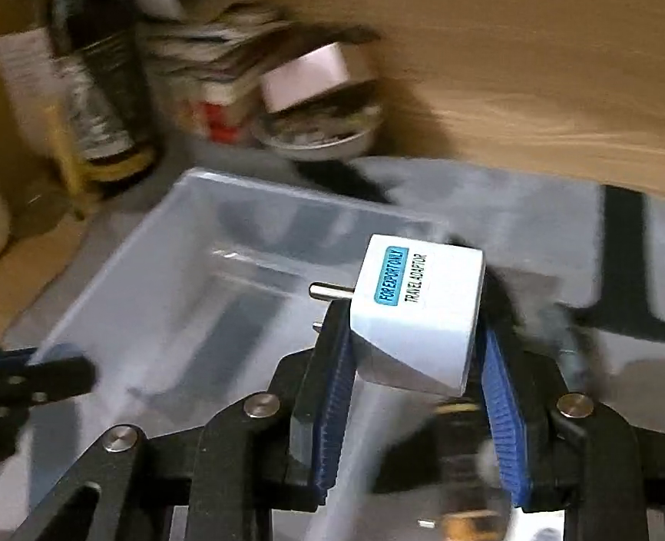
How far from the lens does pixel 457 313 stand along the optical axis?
0.103m

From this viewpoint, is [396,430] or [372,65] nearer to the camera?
[396,430]

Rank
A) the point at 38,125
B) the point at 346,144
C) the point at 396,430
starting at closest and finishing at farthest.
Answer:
the point at 396,430
the point at 346,144
the point at 38,125

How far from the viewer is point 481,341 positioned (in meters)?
0.111

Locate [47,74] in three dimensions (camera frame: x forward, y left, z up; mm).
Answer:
(377, 289, 175)

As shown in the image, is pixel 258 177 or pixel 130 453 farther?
pixel 258 177

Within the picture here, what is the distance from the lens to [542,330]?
0.881 feet

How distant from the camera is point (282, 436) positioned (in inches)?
3.28

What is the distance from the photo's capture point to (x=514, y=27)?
1.057 feet

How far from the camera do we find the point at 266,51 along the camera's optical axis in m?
0.367

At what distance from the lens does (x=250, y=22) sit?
1.173 ft

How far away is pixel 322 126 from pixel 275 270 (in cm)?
12.9

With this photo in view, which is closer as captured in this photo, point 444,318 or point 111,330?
point 444,318

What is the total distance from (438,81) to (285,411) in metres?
0.369

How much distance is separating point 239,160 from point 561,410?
1.135 feet

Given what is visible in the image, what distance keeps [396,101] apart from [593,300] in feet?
0.827

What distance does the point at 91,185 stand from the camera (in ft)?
1.423

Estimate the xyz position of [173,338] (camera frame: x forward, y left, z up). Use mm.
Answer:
(293, 103, -45)

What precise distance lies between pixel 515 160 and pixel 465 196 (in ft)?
0.292

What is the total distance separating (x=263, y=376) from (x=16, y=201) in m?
0.376

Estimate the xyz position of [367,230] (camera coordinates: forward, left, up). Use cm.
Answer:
(25.8, -1.9, 2.2)

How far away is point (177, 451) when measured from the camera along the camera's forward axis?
0.080 m

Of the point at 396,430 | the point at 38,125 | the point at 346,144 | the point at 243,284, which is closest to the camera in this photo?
the point at 396,430
